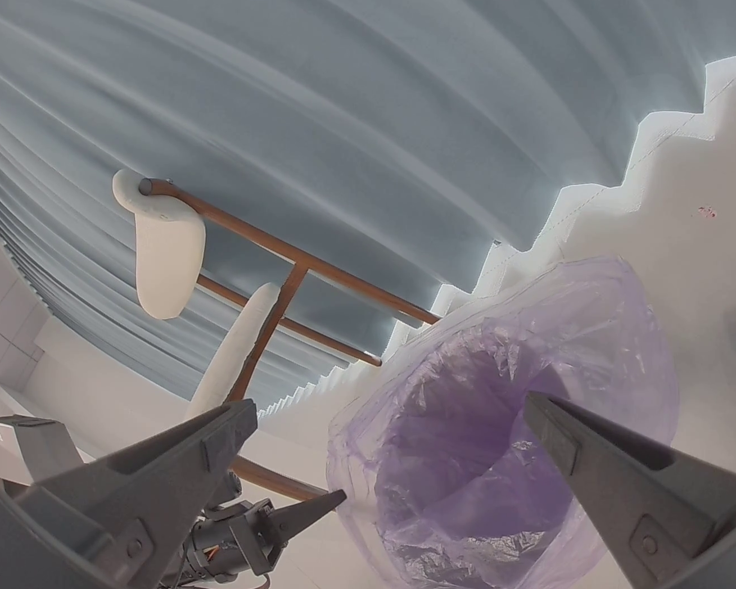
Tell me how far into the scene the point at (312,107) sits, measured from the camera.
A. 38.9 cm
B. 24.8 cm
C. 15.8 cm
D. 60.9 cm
A
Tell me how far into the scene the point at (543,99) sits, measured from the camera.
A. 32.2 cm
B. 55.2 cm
A
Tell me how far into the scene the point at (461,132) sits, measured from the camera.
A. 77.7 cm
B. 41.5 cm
B
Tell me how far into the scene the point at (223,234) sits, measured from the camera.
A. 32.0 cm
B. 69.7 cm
B
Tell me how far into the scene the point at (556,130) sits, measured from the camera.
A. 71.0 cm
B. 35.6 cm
B
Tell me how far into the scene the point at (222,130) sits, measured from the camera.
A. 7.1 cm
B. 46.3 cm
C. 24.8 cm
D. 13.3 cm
B
